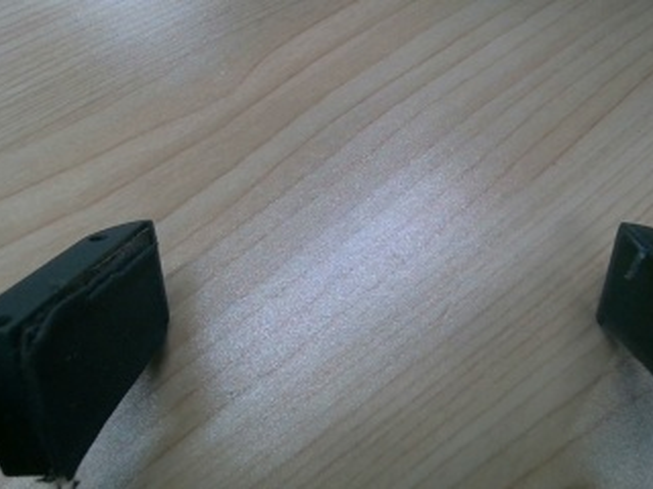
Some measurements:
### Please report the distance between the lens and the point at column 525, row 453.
Around 9 cm

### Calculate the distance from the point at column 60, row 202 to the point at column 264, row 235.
Around 5 cm

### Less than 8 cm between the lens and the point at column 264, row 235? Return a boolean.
False

